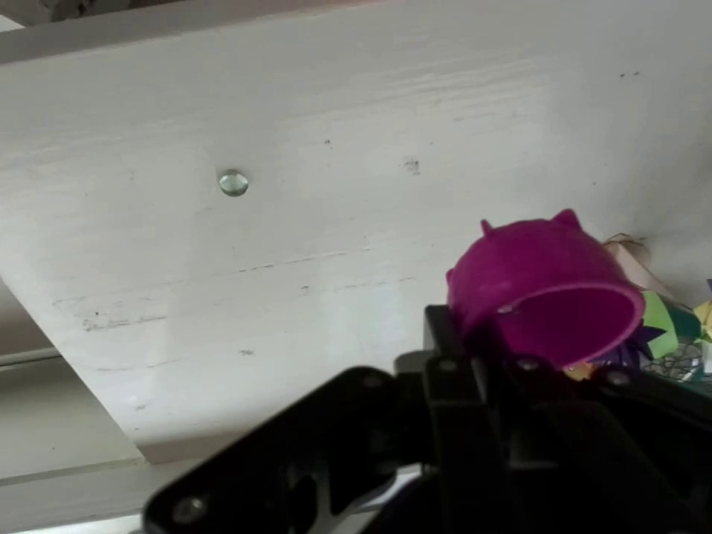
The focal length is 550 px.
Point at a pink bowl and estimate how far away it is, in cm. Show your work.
Position in the image: (533, 259)
Edge pixels: (448, 305), (629, 280)
Apparent size = sqrt((629 - 448)^2 + (305 - 280)^2) = 183 px
True size: about 5.1 cm
Distance from the camera = focal length * true size / apparent size = 550 * 5.1 / 183 = 15.3 cm
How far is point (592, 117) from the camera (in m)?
0.370
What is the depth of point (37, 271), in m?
0.415
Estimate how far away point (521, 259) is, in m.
0.154
